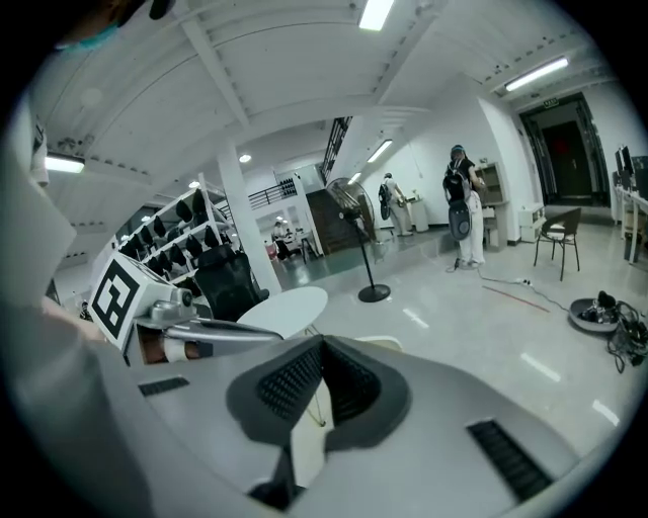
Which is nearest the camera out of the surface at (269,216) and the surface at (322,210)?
surface at (322,210)

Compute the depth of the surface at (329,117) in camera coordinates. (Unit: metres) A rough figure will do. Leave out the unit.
1.8

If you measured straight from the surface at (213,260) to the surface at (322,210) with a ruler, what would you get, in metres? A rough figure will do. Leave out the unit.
3.1

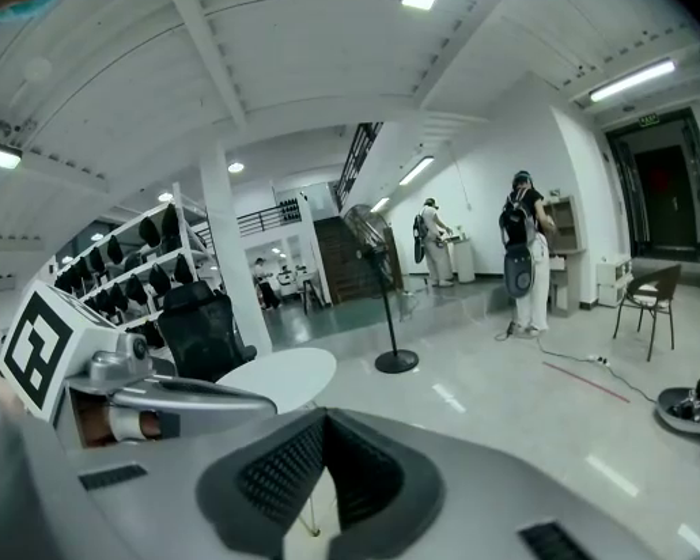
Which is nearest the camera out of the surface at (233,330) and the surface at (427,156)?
surface at (233,330)

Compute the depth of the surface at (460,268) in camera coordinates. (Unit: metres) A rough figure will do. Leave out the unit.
3.4

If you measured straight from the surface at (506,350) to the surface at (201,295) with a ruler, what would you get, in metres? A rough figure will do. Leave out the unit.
2.4

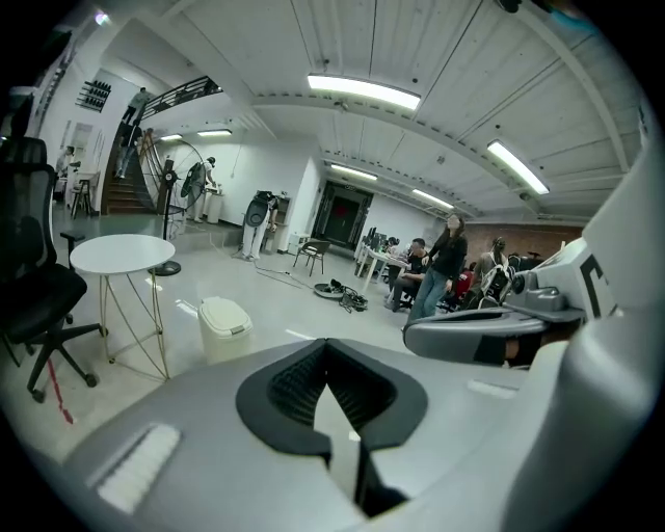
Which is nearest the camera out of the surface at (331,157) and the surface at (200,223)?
surface at (200,223)

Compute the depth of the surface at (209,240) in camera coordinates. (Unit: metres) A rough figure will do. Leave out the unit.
2.4

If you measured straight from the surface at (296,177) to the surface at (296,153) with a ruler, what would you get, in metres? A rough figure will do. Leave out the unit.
0.6

